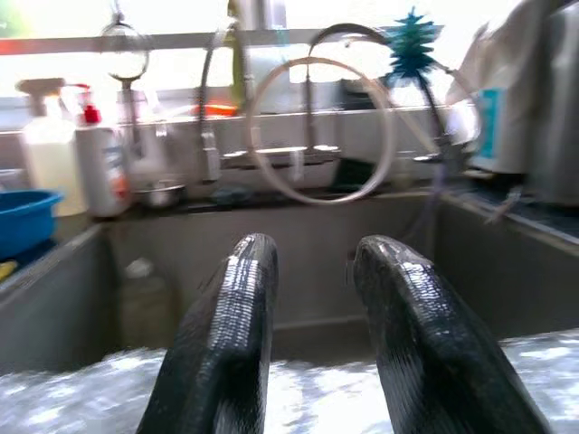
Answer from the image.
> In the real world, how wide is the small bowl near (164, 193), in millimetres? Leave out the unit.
76
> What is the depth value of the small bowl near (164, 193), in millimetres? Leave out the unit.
564
